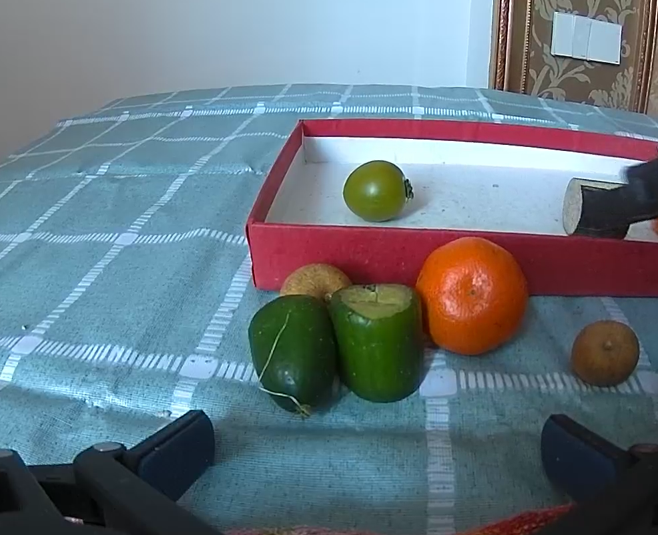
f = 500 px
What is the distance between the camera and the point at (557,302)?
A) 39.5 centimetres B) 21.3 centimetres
B
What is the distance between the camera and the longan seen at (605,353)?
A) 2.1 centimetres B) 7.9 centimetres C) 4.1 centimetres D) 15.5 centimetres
D
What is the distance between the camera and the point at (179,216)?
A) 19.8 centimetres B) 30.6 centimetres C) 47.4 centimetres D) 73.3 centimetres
B
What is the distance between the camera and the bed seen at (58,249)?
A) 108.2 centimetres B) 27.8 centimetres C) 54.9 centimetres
B
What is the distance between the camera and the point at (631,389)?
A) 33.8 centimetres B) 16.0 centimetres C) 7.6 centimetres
B
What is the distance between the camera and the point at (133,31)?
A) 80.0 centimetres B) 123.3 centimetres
A
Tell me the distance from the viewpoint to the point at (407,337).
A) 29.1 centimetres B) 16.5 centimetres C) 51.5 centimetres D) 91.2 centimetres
B
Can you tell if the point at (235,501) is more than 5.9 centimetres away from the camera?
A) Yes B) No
A
